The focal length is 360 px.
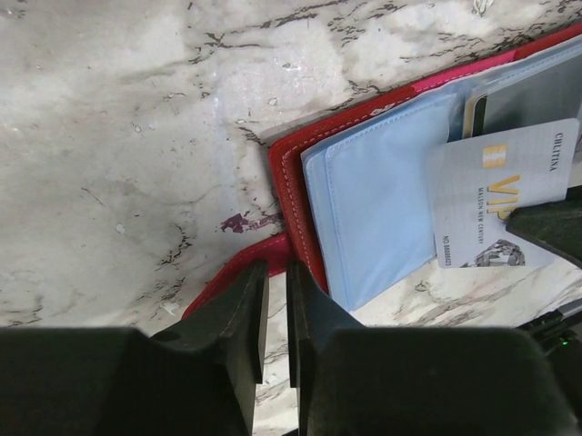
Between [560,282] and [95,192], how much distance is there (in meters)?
0.367

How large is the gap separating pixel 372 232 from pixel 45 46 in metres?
0.122

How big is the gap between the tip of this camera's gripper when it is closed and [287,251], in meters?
0.008

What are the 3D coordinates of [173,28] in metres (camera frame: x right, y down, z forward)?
(-0.031, -0.050, 0.090)

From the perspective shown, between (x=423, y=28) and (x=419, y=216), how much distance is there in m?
0.077

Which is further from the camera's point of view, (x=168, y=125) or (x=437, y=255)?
(x=437, y=255)

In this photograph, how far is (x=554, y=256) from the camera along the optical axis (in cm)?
16.8

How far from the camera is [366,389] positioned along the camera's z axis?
30mm

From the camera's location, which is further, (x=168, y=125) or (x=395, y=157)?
(x=395, y=157)

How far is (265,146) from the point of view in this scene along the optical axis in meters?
0.120

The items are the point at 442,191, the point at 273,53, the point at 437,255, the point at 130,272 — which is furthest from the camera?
the point at 437,255

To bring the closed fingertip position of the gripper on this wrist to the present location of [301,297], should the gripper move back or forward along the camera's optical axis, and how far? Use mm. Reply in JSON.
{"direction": "back", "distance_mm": 50}

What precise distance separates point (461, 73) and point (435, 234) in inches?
2.99

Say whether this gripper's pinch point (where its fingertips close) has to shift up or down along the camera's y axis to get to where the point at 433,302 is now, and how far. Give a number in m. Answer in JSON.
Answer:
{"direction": "down", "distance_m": 0.035}

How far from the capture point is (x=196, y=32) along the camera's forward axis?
0.093m

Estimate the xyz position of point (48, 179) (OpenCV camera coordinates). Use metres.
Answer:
(-0.069, -0.012, 0.099)

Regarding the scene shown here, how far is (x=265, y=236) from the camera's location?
0.472ft

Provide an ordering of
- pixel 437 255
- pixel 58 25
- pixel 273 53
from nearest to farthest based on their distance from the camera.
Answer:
pixel 58 25, pixel 273 53, pixel 437 255

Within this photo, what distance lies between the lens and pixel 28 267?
0.368 feet

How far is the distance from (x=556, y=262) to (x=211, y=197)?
11.39 inches

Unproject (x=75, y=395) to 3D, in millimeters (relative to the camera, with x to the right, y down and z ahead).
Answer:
(-19, 15, 30)

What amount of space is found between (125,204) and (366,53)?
91mm

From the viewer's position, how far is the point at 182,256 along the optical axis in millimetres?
134

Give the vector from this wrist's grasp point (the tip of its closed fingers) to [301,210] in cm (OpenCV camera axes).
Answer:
(0.9, -2.3, -1.6)

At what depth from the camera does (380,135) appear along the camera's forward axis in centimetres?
12.5

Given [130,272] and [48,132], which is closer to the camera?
[48,132]

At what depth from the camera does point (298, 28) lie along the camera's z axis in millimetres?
102
